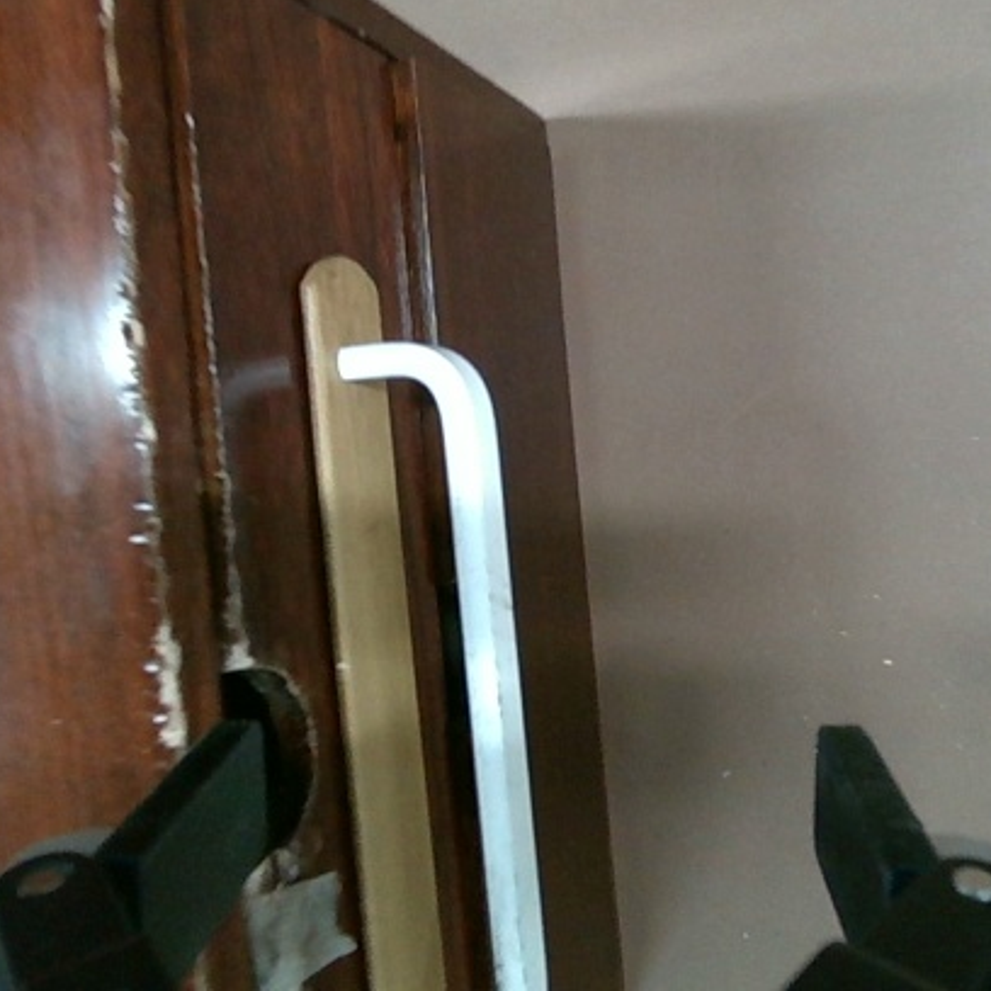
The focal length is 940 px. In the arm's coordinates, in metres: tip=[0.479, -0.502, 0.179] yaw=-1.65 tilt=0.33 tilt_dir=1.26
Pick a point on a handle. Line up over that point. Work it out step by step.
Handle: pixel (482, 627)
Where the gripper would land: (733, 579)
Error right in the image ≈ -0.025 m
Error up in the image ≈ 0.018 m, after correcting for the viewing angle (in raw pixels, the point is below the landing spot)
Image right, in the arm's axes = (cos(yaw), sin(yaw)) = (cos(-1.65), sin(-1.65)) = (-0.079, -0.997)
Image up, in the arm's axes = (-sin(yaw), cos(yaw)) = (0.997, -0.079)
Move = error right × image right + error up × image up = -0.025 × (-0.079, -0.997) + 0.018 × (0.997, -0.079) = (0.020, 0.024) m
Goal = tip + move = (0.479, -0.502) + (0.020, 0.024) = (0.499, -0.478) m
Distance to move = √(0.020² + 0.024²) = 0.031 m
Lined up already (within 0.02 m)? 0.031 ≥ 0.02, so no
